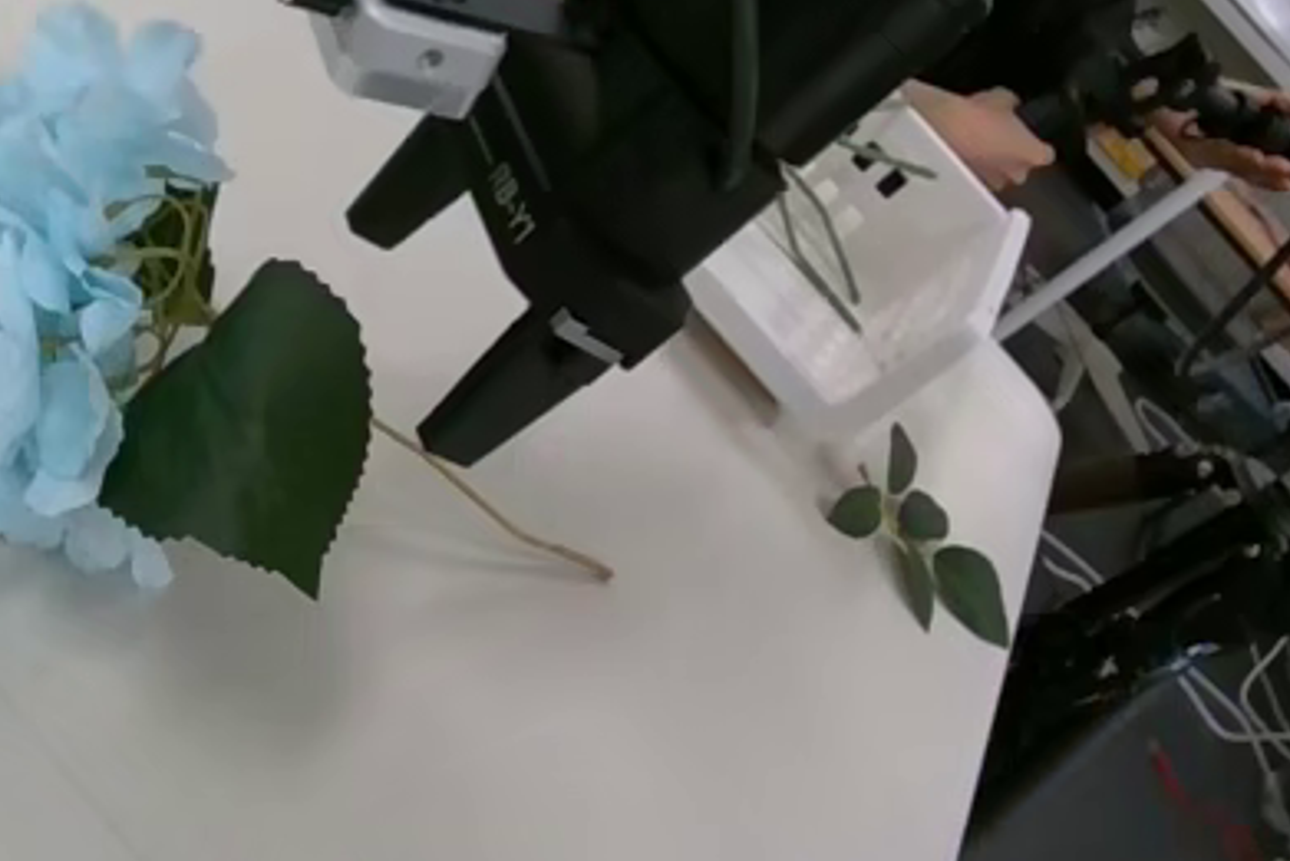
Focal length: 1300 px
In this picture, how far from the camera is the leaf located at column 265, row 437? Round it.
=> 0.34 m.
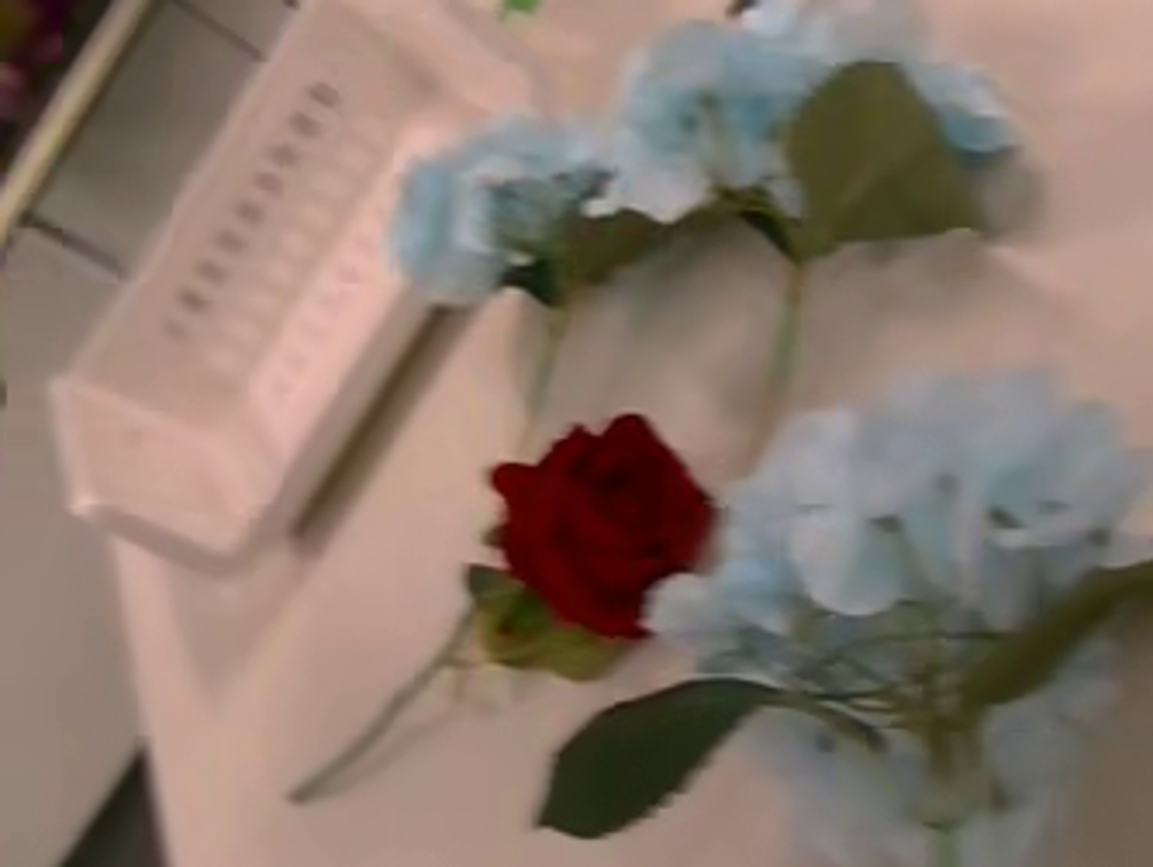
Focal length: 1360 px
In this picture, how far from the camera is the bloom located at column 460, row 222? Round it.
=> 0.60 m.
